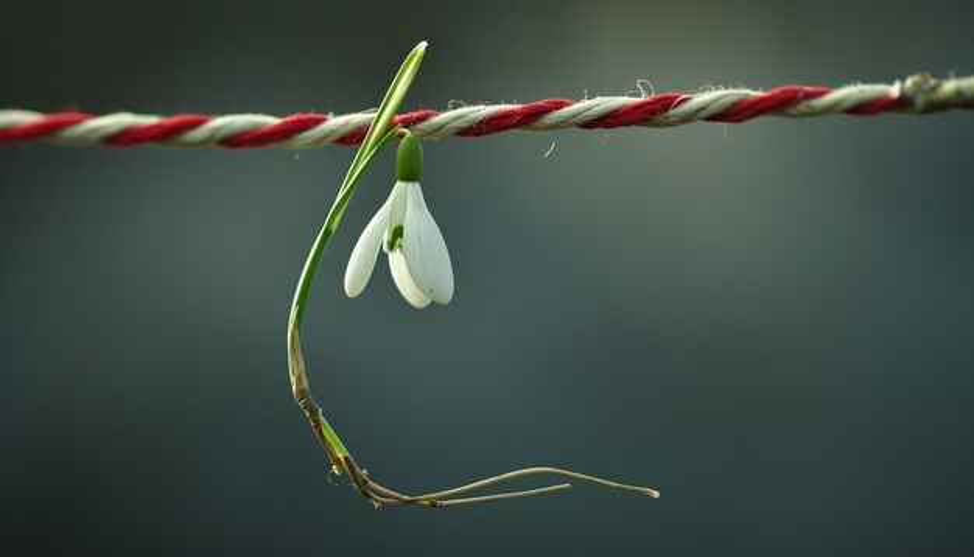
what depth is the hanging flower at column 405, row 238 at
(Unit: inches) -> 7.3
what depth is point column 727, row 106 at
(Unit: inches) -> 6.5
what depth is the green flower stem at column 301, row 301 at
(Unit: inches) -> 7.2
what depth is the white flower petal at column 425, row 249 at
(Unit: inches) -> 7.3
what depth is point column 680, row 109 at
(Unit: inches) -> 6.5
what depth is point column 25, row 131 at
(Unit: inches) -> 5.9
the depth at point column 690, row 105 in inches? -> 6.5
